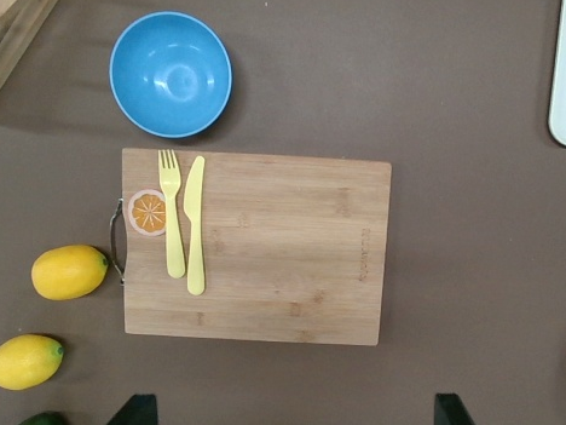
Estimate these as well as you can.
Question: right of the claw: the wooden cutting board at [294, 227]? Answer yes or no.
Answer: no

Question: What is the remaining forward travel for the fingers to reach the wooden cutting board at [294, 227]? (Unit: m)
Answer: About 0.427 m.

